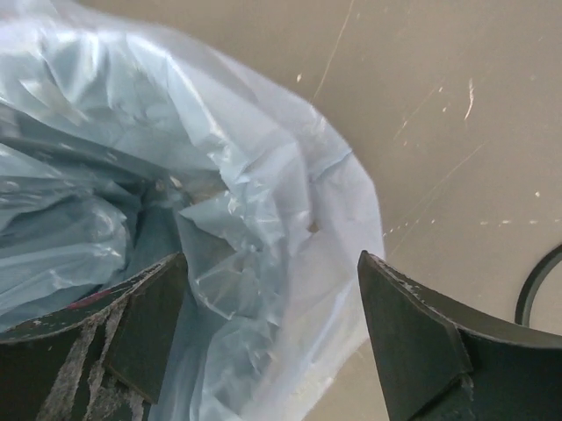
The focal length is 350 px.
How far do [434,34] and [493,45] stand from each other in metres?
0.06

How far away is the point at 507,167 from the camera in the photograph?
0.35 meters

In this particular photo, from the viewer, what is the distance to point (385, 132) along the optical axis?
1.169 feet

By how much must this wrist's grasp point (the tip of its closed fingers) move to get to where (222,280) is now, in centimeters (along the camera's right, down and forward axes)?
(-4.2, 3.2, 12.2)

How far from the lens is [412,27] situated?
1.146 ft

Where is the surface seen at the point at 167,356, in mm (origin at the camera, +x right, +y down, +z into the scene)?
(-41, 51, 122)

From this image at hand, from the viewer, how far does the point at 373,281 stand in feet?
0.41

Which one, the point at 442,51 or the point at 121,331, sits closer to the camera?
the point at 121,331

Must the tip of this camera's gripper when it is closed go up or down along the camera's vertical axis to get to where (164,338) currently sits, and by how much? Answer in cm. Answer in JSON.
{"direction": "down", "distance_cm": 2.3}

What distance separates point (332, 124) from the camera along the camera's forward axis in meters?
0.36

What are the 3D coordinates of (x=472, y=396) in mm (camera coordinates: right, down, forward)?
(36, 35, 64)

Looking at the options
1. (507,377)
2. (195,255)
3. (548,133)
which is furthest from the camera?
(548,133)

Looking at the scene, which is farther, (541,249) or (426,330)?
(541,249)

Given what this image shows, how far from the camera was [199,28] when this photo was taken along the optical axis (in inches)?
14.31

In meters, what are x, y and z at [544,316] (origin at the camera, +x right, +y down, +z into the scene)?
(0.275, 0.107, 0.354)

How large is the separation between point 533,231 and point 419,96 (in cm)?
18.3

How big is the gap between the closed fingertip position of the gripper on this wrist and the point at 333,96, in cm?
25.9

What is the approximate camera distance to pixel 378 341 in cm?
11.9

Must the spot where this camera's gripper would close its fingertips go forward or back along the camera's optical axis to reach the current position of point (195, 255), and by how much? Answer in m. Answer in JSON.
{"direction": "forward", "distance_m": 0.145}

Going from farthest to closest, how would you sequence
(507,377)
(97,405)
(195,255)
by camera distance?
(195,255)
(97,405)
(507,377)

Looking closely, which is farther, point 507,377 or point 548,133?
point 548,133

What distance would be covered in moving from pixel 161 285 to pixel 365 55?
330mm

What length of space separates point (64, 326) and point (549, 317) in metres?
0.44

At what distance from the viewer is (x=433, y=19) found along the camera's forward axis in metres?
0.35

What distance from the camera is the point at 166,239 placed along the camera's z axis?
12.03 inches

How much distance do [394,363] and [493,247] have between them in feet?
1.03

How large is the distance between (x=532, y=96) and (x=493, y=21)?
0.283ft
